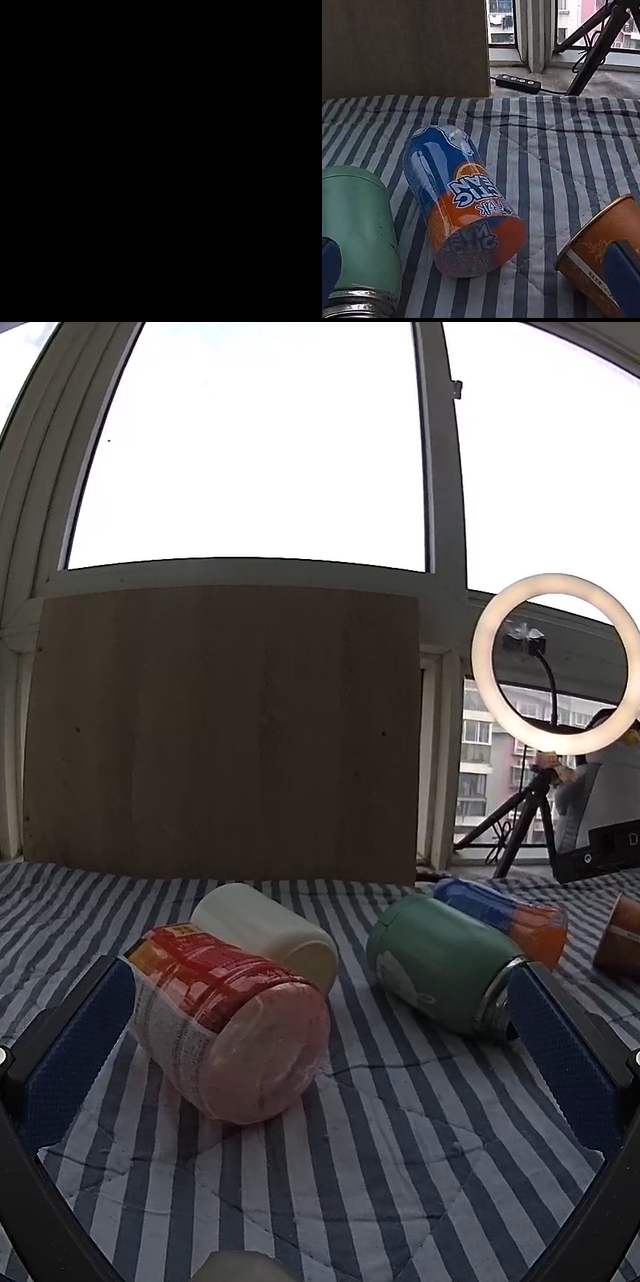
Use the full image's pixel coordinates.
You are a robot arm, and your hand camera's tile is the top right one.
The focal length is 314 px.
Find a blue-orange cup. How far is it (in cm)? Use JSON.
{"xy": [464, 204], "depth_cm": 19.4}
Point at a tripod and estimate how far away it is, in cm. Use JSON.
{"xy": [617, 24], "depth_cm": 34.2}
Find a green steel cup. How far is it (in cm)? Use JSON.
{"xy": [350, 239], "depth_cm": 18.0}
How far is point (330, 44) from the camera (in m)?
0.441
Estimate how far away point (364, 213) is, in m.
0.200
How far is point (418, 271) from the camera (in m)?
0.226
